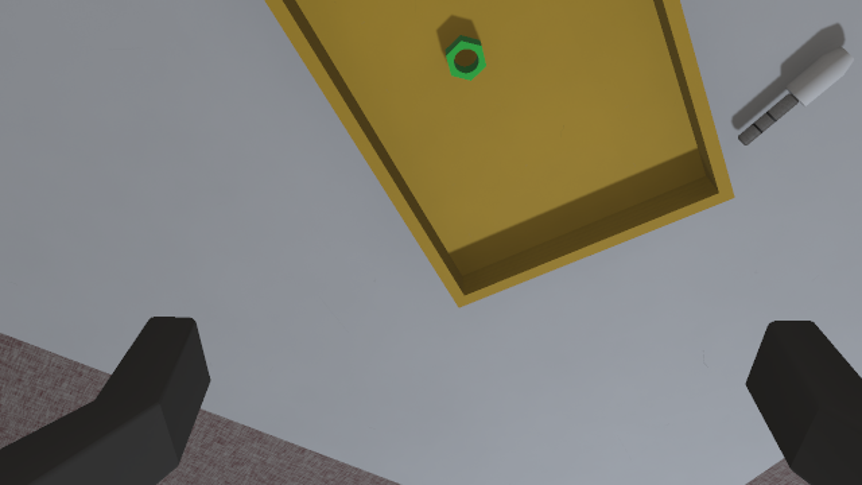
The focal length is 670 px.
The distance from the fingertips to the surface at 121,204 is 27.4 cm.
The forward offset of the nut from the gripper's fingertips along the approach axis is 19.5 cm.
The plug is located 25.4 cm from the end effector's fingertips.
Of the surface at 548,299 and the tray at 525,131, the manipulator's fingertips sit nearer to the tray.
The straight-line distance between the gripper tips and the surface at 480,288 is 22.6 cm.
